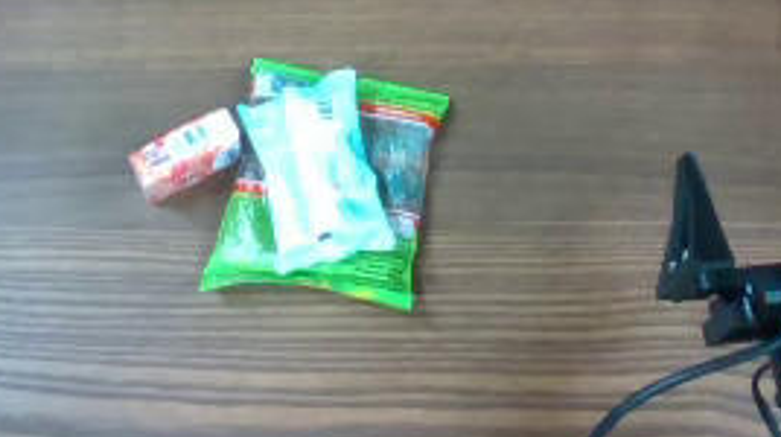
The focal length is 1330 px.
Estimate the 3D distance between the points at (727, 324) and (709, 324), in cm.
2.4
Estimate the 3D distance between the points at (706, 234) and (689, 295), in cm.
3.6
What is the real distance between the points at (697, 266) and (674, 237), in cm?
5.5
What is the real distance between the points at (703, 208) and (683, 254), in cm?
4.1
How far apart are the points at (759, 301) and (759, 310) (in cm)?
0.4
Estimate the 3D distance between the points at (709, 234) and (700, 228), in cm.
0.5
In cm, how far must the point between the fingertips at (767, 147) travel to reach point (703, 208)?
6.9
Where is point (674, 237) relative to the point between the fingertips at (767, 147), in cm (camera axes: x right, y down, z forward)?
-5.4, 5.0, -0.8
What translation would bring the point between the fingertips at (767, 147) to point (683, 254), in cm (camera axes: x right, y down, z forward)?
-5.0, 6.0, -0.8
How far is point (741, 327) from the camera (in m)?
0.703
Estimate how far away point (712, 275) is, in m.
0.680
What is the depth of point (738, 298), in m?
0.682
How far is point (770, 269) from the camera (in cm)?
68.2
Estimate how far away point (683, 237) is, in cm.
73.7
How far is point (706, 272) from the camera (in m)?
0.680
